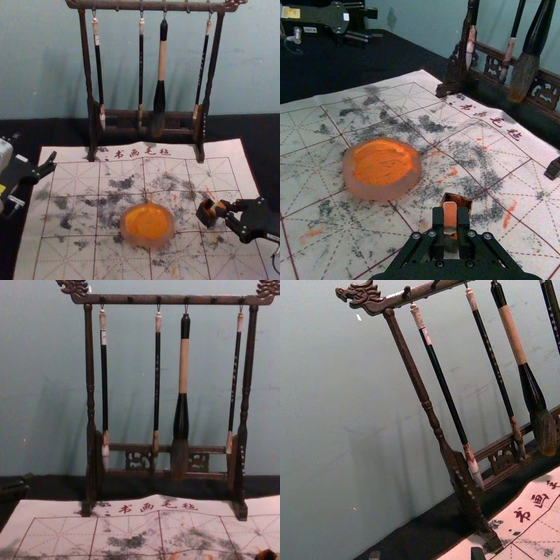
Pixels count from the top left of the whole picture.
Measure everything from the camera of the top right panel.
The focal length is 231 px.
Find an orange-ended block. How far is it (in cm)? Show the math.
Position in the image: (451, 216)
Edge pixels: (449, 201), (449, 234)
Size in the image = 234 − 201 = 33 px
Physical size ≈ 2.2 cm
Distance = focal length × physical size ÷ size in the image = 231 × 2.2 ÷ 33 = 15.4 cm
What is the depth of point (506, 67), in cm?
34.9
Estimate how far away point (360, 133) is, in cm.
34.6
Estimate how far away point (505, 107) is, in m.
0.431
